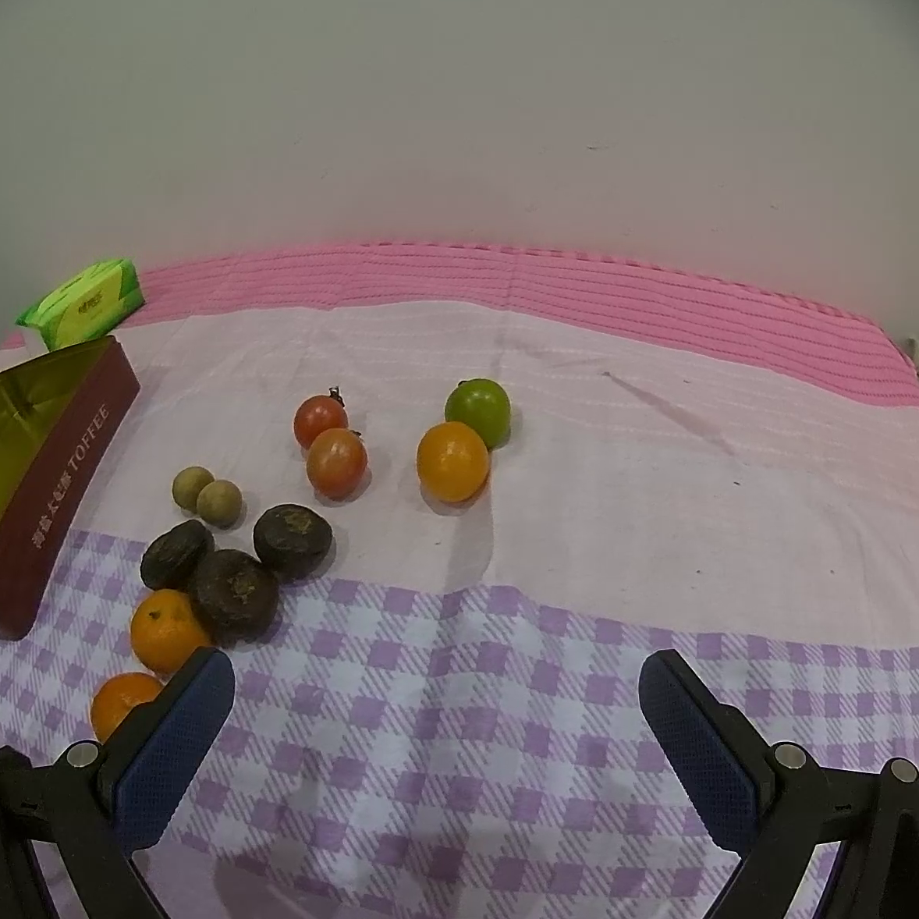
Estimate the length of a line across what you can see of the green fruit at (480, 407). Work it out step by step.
Actual size ~ 3.4 cm
Endpoints: (454, 390), (509, 426)
Apparent size = sqrt((509 - 454)**2 + (426 - 390)**2) = 66 px
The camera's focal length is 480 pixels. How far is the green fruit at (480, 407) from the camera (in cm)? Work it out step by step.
Distance = focal length * actual size / apparent size = 480 * 3.4 / 66 = 24.7 cm
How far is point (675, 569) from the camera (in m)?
0.211
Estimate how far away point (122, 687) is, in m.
0.154
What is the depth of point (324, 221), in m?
0.449
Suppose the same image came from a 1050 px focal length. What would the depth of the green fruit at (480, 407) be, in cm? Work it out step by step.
Distance = focal length * actual size / apparent size = 1050 * 3.4 / 66 = 54.1 cm
